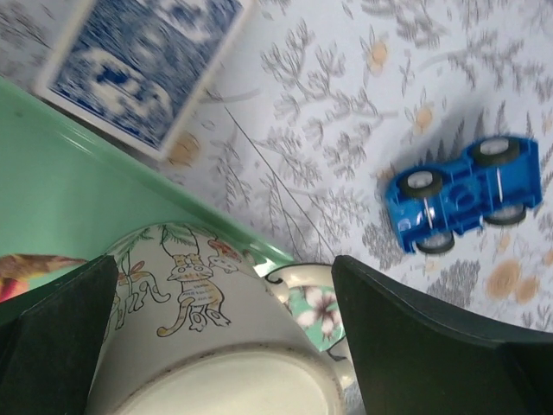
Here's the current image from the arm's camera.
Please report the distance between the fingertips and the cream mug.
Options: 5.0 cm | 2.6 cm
5.0 cm

